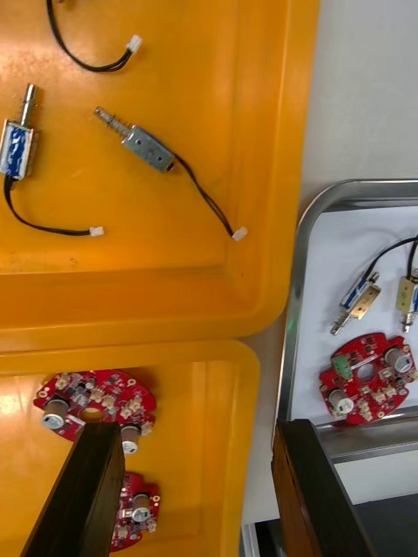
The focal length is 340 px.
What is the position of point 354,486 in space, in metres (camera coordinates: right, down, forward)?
(0.177, 0.249, 0.389)

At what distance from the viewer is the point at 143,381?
11.03 inches

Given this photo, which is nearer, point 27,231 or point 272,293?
point 272,293

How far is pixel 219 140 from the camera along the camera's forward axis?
223mm

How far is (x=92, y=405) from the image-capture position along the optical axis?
0.879 feet

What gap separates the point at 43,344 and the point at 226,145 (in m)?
0.164

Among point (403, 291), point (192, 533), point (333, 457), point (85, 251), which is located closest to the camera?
point (85, 251)

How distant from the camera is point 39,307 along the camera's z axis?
0.197 meters

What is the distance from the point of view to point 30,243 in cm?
22.6

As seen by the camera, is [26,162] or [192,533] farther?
[192,533]

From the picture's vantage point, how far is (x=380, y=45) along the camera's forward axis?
22.1cm

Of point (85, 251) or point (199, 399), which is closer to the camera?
point (85, 251)

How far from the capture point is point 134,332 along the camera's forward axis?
19.0 cm

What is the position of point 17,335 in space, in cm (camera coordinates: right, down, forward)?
(-9.6, 3.4, 17.9)

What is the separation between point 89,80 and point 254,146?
0.104 meters

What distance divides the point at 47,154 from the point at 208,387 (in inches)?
8.38

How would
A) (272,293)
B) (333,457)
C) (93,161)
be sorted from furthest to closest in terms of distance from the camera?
(333,457), (93,161), (272,293)

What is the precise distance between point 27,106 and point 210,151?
11.0cm

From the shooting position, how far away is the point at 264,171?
17.9 centimetres

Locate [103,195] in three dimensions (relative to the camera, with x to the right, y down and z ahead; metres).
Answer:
(-0.064, -0.049, 0.223)

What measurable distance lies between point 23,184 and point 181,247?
0.359 ft

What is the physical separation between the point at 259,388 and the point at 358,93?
9.72 inches

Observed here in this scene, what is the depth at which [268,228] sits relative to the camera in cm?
18.0
